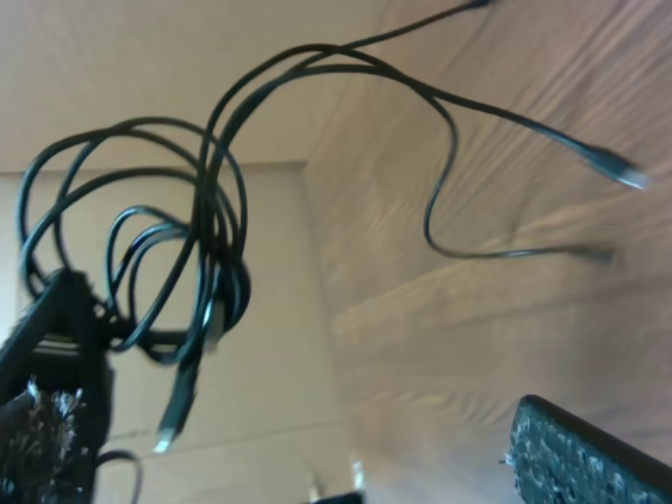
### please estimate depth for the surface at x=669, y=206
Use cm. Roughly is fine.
Estimated at 32 centimeters.

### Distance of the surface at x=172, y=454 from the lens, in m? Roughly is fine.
0.91 meters or so.

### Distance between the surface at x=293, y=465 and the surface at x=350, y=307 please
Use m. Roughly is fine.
I get 0.37 meters.

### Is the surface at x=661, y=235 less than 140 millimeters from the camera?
no

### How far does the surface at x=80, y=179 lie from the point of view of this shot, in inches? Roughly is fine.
It's about 40 inches away.

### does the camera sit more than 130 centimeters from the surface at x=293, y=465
no

